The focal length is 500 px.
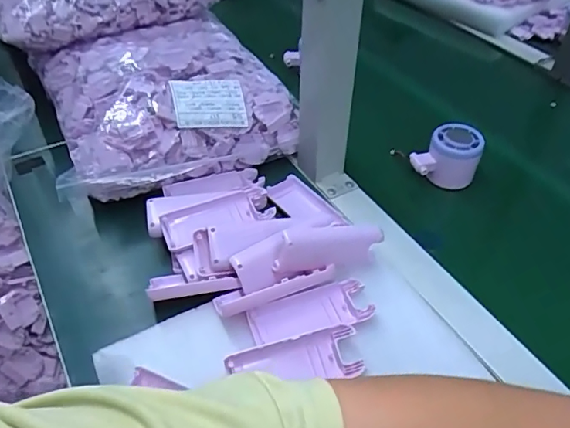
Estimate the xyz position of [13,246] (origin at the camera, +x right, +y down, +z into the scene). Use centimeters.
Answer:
(-29.1, 3.4, 54.1)

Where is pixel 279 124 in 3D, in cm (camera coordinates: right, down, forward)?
(-0.7, -10.2, 57.4)

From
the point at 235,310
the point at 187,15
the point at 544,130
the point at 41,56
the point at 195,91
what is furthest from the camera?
the point at 544,130

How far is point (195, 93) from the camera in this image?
0.533m

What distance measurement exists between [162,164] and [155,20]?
0.775 ft

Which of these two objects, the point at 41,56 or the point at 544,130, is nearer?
the point at 41,56

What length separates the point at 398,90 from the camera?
1212mm

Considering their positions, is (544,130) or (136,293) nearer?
(136,293)

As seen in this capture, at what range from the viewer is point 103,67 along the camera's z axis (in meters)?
0.570

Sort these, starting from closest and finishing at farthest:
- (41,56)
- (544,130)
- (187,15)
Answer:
(41,56), (187,15), (544,130)

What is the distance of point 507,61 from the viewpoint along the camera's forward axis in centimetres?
90.0

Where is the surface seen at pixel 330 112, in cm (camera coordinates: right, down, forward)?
(5.0, -10.9, 54.3)

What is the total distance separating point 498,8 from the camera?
808 millimetres

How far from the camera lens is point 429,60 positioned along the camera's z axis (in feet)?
3.979

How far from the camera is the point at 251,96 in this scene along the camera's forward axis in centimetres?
56.3

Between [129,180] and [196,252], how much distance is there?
111 mm

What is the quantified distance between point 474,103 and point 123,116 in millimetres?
1059

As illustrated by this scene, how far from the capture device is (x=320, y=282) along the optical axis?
0.438m

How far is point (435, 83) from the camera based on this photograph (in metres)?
1.269

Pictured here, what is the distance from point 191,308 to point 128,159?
166mm

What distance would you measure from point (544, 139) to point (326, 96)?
0.467 meters

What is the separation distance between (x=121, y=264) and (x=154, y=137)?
131 millimetres
